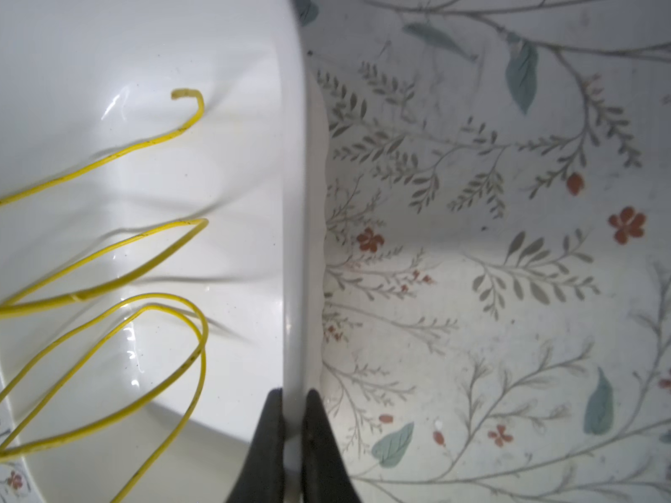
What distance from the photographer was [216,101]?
0.473 ft

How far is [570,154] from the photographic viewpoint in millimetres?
166

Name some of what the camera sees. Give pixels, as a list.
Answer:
- tray (295,217)

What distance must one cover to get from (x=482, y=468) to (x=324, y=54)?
24.5 centimetres

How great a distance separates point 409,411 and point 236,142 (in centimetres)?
18.1

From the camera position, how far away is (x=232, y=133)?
0.493 feet

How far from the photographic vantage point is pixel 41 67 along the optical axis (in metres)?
0.108

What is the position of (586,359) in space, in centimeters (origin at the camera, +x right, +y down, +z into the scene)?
(13.2, 5.4, 17.4)

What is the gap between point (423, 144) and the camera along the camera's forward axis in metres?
0.168

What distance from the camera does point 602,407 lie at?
17.5 centimetres

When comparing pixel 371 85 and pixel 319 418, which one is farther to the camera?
pixel 371 85

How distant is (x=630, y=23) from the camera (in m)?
0.160

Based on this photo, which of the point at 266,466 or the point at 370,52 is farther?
the point at 370,52

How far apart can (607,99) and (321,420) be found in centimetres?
20.1

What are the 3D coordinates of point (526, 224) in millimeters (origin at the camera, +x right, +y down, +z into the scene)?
(101, -14, 170)

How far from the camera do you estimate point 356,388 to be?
0.181m

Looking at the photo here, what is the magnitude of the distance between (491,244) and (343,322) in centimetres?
9.3

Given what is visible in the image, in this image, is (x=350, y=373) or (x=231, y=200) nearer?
(x=231, y=200)
